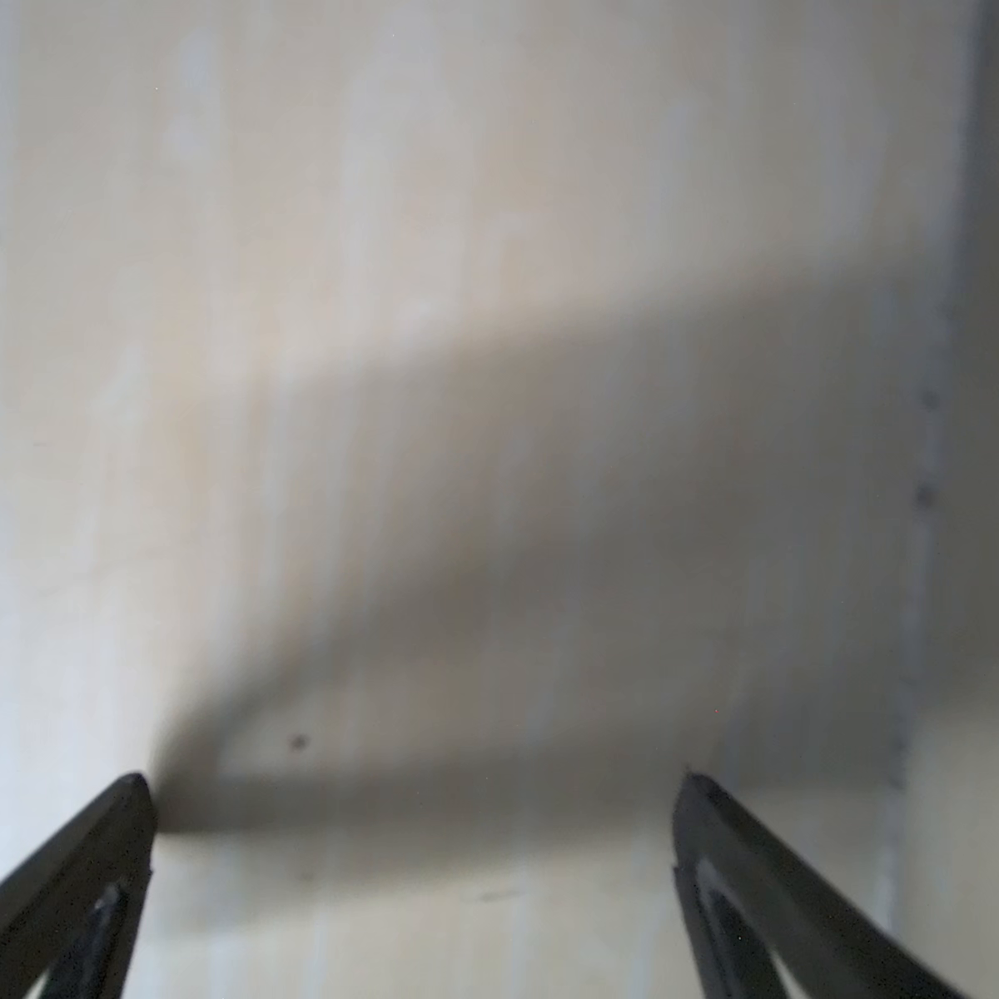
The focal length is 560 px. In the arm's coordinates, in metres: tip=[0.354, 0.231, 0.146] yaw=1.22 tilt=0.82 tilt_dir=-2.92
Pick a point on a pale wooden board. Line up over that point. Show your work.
Pale wooden board: pixel (249, 376)
Spot straight below the gripper: (465, 786)
Error right in the image ≈ -0.021 m
Error up in the image ≈ 0.068 m
Image right, in the arm's axes = (cos(yaw), sin(yaw)) = (cos(1.22), sin(1.22)) = (0.344, 0.939)
Image up, in the arm's axes = (-sin(yaw), cos(yaw)) = (-0.939, 0.344)
Move = error right · image right + error up · image up = -0.021 · (0.344, 0.939) + 0.068 · (-0.939, 0.344) = (-0.071, 0.004) m
New position = tip + move = (0.354, 0.231) + (-0.071, 0.004) = (0.283, 0.235) m
Length of the move = √((-0.071)² + 0.004²) = 0.071 m
Lined up before moving (within 0.02 m)? 0.071 ≥ 0.02, so no
